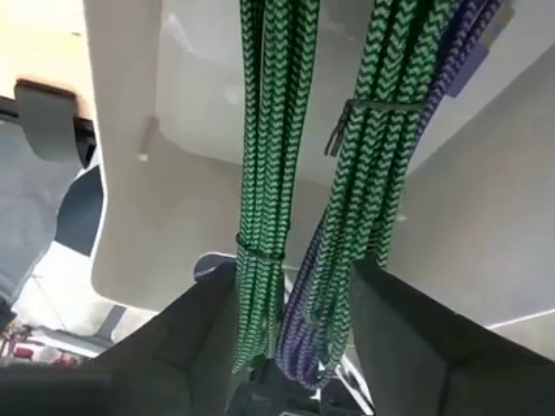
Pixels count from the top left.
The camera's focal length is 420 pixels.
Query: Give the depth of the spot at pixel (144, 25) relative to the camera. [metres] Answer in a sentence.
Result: The spot at pixel (144, 25) is at a depth of 0.128m.
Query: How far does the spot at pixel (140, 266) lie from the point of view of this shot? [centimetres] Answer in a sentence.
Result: Along the camera's viewing axis, the spot at pixel (140, 266) is 17.4cm out.
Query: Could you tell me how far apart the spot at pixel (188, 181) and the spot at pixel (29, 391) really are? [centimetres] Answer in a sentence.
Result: distance from the spot at pixel (188, 181) to the spot at pixel (29, 391) is roughly 16.8cm
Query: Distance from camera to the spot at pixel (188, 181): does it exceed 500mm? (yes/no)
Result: no
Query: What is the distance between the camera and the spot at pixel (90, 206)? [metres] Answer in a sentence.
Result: The spot at pixel (90, 206) is at a depth of 0.915m.
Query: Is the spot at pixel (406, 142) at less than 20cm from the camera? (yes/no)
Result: yes
